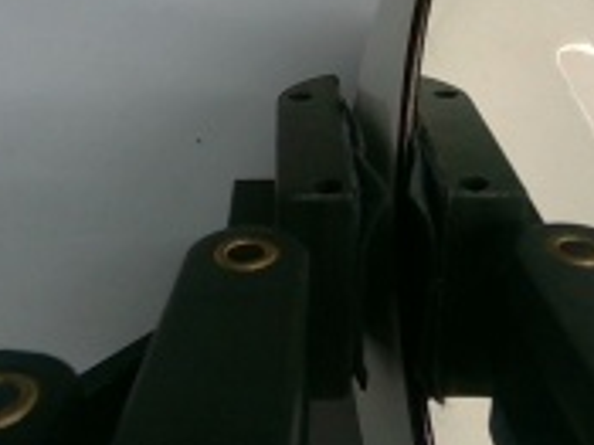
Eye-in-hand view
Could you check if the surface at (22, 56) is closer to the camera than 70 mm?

nope

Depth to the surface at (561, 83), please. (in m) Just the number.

0.185

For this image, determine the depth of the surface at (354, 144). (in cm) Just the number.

10.2

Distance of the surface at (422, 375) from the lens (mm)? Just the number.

84

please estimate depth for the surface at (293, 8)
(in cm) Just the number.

15.4

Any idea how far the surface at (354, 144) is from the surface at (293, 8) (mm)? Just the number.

63

